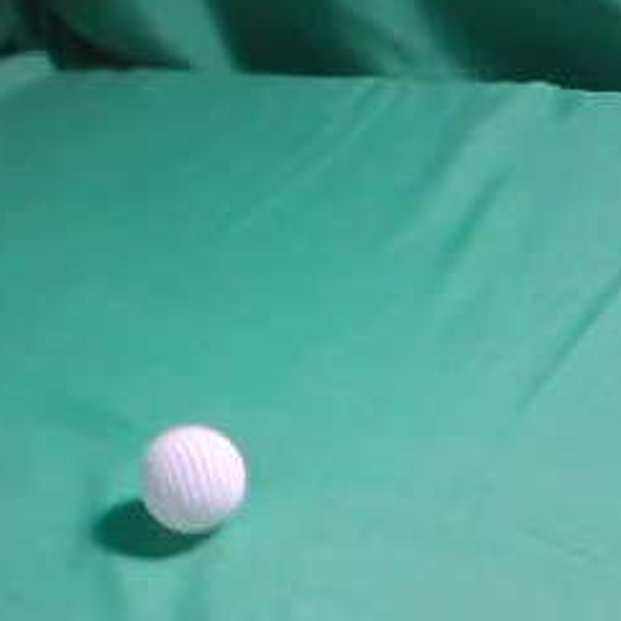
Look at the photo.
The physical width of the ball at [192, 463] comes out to 4 centimetres.
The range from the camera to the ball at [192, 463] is 46 centimetres.
